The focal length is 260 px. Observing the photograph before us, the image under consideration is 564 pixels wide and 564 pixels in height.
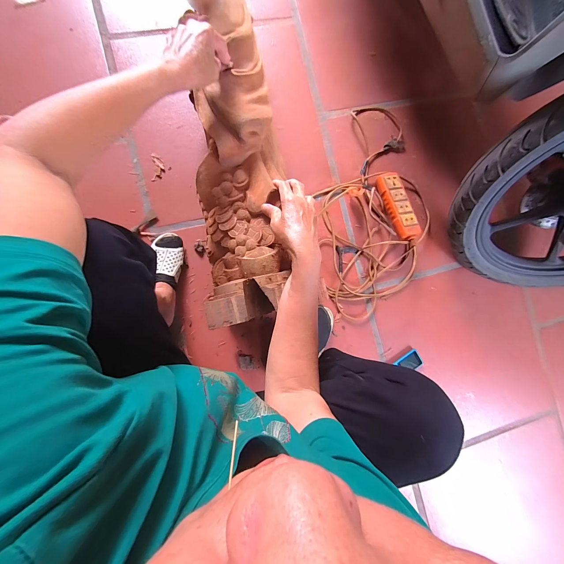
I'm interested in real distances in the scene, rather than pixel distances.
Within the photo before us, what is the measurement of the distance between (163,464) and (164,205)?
65.3 cm

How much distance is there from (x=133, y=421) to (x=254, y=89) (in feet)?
1.697

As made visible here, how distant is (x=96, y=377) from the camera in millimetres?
162

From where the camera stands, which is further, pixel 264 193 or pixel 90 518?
pixel 264 193

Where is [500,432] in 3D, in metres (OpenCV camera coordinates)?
(0.666, 0.460, 0.796)

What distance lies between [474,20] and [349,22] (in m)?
0.485

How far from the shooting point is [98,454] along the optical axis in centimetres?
11.3

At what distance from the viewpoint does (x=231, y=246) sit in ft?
1.442

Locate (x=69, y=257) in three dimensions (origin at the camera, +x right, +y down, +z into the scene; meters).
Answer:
(-0.154, -0.018, 0.188)

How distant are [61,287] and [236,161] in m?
0.371

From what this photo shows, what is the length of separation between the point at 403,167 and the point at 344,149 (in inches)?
7.59

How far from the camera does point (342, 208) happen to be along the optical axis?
0.756 meters

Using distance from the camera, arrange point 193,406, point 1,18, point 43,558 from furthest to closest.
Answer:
point 1,18, point 193,406, point 43,558

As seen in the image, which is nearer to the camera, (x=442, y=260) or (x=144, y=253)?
(x=144, y=253)

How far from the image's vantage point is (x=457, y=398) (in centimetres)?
78.4

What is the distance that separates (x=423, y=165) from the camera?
32.91 inches

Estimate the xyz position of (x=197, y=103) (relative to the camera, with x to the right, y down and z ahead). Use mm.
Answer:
(-155, -329, 480)

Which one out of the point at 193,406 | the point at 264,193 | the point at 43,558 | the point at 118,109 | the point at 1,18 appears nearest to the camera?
the point at 43,558

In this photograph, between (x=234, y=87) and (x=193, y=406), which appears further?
(x=234, y=87)

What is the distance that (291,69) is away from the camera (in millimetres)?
731

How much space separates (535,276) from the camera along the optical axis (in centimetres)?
73.3

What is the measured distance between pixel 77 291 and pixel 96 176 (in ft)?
1.983

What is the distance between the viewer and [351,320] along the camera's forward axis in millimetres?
737
